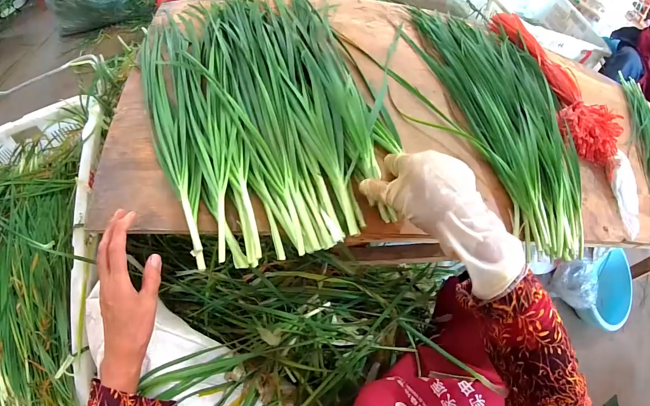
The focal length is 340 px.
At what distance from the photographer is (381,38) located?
1.654 feet

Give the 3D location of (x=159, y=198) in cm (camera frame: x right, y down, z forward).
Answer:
(-18.2, -0.8, 34.6)

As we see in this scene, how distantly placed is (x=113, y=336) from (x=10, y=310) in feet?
1.253

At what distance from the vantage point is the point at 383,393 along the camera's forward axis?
0.955 feet

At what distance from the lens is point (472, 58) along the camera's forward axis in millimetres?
495

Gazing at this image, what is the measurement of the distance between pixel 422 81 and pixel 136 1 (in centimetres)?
131.6

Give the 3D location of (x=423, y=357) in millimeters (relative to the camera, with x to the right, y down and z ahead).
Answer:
(140, 204, 418)

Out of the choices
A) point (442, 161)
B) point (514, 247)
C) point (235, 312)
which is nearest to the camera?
point (514, 247)

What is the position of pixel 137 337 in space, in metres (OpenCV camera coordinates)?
(-0.170, 0.122, 0.260)

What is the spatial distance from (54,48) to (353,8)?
1487 mm

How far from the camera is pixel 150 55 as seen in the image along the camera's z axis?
16.98 inches

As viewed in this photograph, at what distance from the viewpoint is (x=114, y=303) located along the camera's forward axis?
25.9 cm

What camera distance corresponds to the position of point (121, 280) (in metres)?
0.269

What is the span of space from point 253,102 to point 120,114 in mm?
188

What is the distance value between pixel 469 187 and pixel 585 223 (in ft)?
0.944

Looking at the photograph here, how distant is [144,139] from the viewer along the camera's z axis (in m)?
0.373

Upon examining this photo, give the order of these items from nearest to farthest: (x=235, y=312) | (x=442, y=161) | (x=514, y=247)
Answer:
(x=514, y=247) → (x=442, y=161) → (x=235, y=312)

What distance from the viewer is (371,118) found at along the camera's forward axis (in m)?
0.381

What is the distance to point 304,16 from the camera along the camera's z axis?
1.605ft

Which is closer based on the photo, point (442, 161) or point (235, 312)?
point (442, 161)

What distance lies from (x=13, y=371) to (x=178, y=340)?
386 mm
